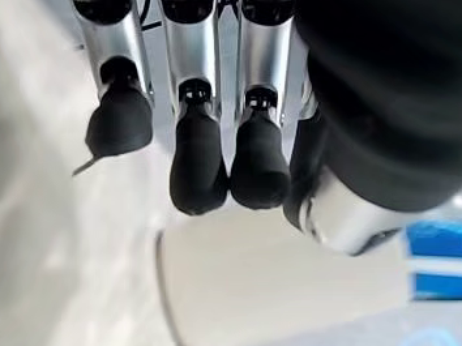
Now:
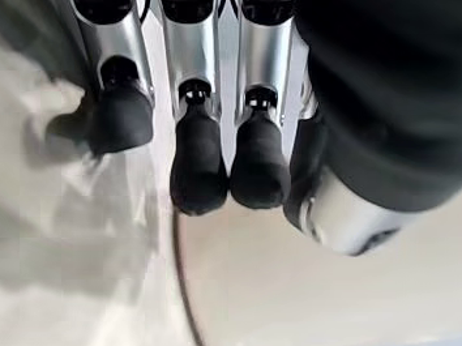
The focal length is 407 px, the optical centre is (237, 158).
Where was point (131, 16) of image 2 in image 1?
on the gripper
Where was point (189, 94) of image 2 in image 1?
on the gripper
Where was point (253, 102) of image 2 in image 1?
on the gripper
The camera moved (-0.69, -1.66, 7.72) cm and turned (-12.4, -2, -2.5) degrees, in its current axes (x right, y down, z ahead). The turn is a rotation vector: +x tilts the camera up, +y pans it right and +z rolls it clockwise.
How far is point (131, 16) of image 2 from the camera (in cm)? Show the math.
Match in image 1: it moves with the camera, so can't triangulate
Depth ≈ 10.9 cm
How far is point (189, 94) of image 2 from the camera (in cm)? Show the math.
Match in image 1: it moves with the camera, so can't triangulate
Depth ≈ 14.5 cm
